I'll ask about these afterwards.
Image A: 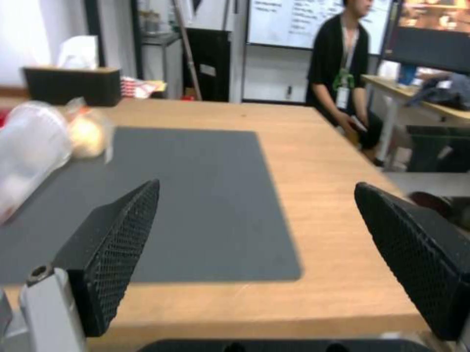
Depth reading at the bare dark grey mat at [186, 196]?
387mm

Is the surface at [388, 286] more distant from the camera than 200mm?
yes

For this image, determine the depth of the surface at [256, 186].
423mm

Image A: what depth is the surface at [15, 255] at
274mm

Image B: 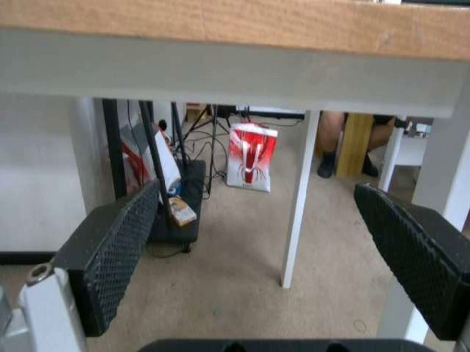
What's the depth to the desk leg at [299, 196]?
810mm

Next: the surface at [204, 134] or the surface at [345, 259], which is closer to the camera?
the surface at [345, 259]

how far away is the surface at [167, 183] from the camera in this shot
1161mm

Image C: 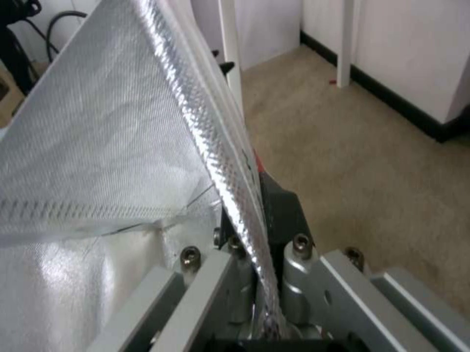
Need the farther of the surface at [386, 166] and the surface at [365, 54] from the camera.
the surface at [365, 54]

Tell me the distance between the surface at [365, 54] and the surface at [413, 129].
328mm

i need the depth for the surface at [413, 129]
882mm

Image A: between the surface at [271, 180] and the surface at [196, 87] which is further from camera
the surface at [196, 87]

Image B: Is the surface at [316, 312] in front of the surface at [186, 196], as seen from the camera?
yes

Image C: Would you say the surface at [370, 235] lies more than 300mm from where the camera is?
yes

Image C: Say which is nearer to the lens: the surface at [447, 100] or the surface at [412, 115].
the surface at [447, 100]

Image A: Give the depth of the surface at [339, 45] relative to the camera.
1691mm

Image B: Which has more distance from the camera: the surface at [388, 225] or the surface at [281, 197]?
the surface at [281, 197]

